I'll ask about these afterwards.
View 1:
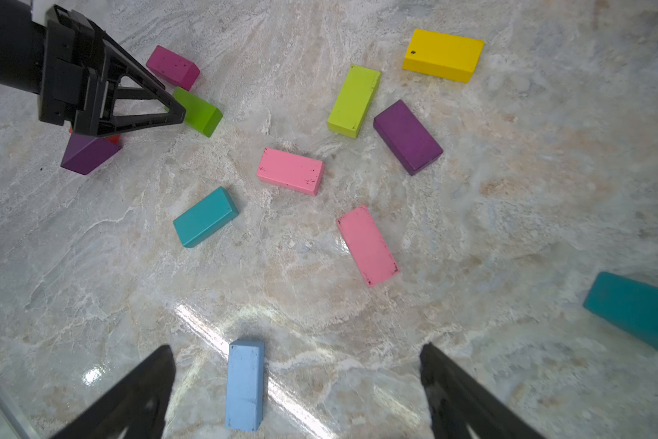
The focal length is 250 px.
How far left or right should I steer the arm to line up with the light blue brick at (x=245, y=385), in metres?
0.048 meters to the left, approximately.
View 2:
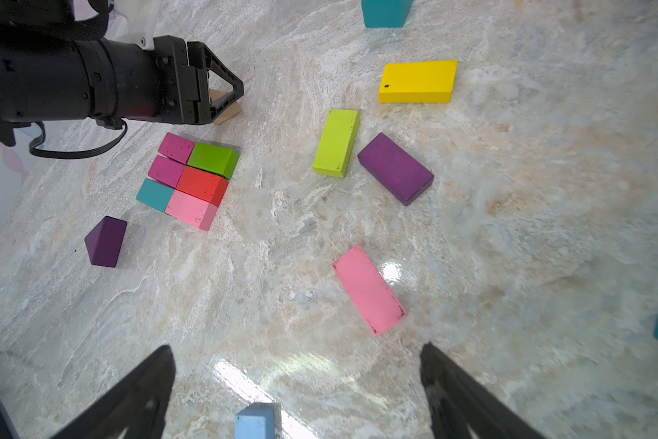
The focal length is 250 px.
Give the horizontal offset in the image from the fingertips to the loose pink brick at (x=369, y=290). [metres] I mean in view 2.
It's 0.051 meters to the right.
